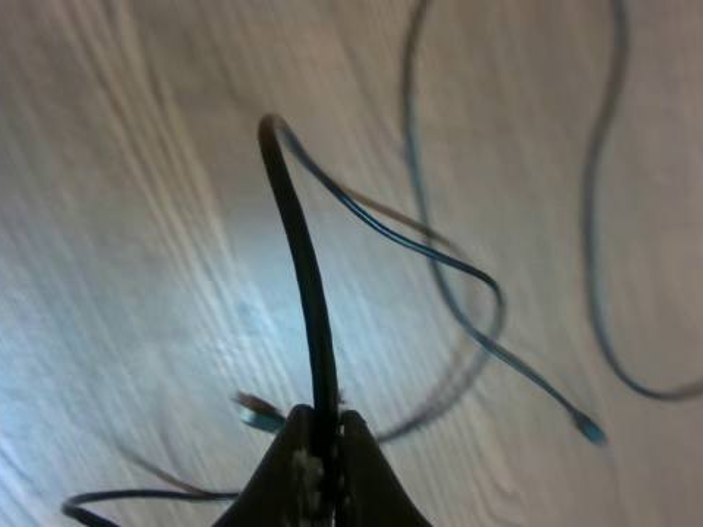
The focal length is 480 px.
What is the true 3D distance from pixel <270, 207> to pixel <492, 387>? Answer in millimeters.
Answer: 207 mm
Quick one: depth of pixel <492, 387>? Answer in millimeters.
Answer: 350 mm
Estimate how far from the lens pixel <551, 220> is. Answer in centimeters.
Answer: 34.0 cm
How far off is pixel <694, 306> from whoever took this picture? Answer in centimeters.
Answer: 39.1 cm
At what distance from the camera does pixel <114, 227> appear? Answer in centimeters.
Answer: 26.2 cm
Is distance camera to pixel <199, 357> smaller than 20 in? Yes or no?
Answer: yes
